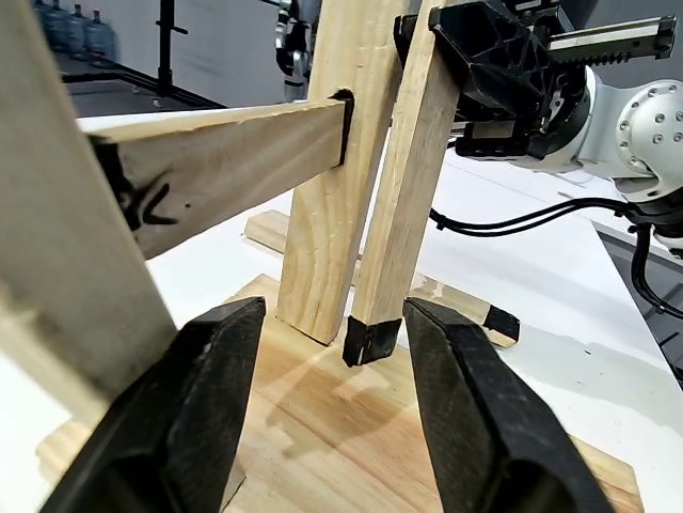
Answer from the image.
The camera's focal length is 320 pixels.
(1) Range to the point at 265,177? (in cm) Roughly is fine.
Solution: 10 cm
(2) What's the depth of the point at 359,141 in this frame? (in cm) Roughly is fine.
Solution: 14 cm
(3) Estimate how far from the lens the point at 168,214 is. (in cm) Roughly is fine.
Solution: 7 cm
(4) What's the z-distance of the point at 304,161 from the camera? (in cm) Roughly is fine.
Solution: 12 cm
